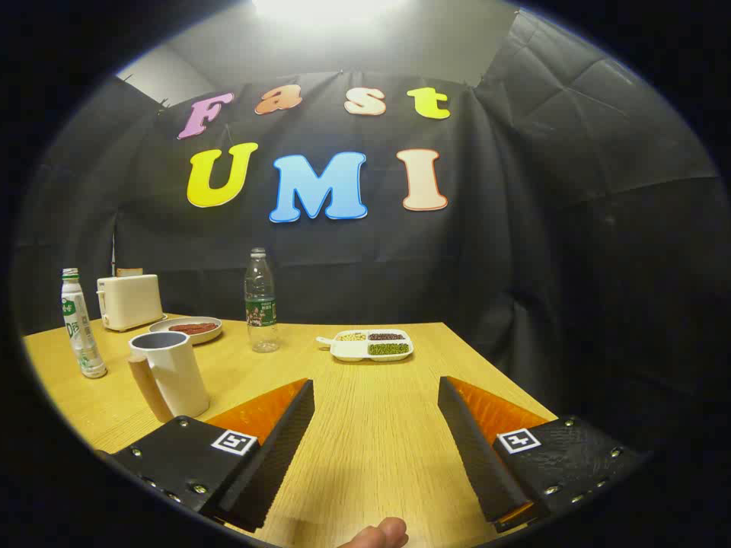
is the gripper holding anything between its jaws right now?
No, nothing between them

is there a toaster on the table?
Yes, a white one

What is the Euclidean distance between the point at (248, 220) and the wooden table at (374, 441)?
82.1 centimetres.

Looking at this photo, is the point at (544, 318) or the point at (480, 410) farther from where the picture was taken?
The point at (544, 318).

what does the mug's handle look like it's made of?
Wood, by the look of it

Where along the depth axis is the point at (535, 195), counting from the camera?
64.0 centimetres.

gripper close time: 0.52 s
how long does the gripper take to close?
The gripper takes 0.52 s to close.

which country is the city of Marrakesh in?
Marrakesh is in Morocco.

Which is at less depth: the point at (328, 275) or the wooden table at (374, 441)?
The wooden table at (374, 441).

